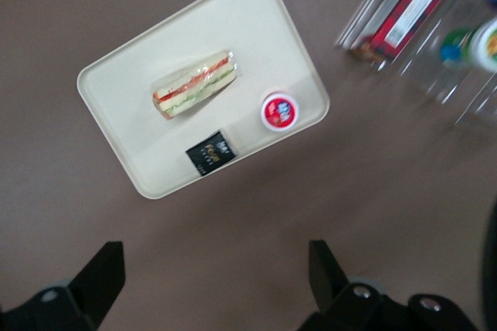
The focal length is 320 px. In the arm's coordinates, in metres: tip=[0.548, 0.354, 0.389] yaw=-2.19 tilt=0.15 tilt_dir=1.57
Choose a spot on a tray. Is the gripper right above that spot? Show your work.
Tray: at (241, 18)
Spot straight below the gripper: (261, 116)
Error right in the image ≈ -0.031 m
Error up in the image ≈ 0.162 m
Image right, in the arm's axes = (cos(yaw), sin(yaw)) = (cos(-2.19), sin(-2.19)) = (-0.580, -0.814)
Image up, in the arm's axes = (-sin(yaw), cos(yaw)) = (0.814, -0.580)
Move = error right * image right + error up * image up = -0.031 * (-0.580, -0.814) + 0.162 * (0.814, -0.580) = (0.150, -0.069) m
Goal = tip + move = (0.548, 0.354) + (0.150, -0.069) = (0.698, 0.285) m
Distance to move = sqrt(0.150^2 + (-0.069)^2) = 0.165 m
Lined up (within 0.02 m)? 0.165 >= 0.02, so no
